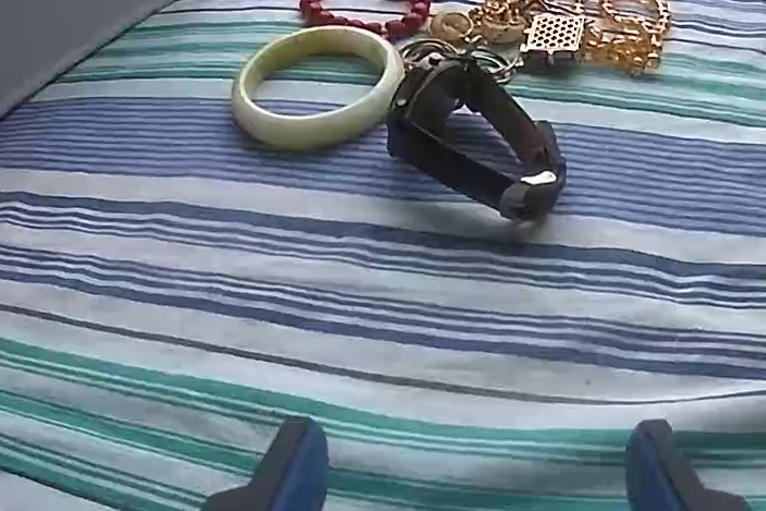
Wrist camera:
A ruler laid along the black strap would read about 7.0 centimeters.
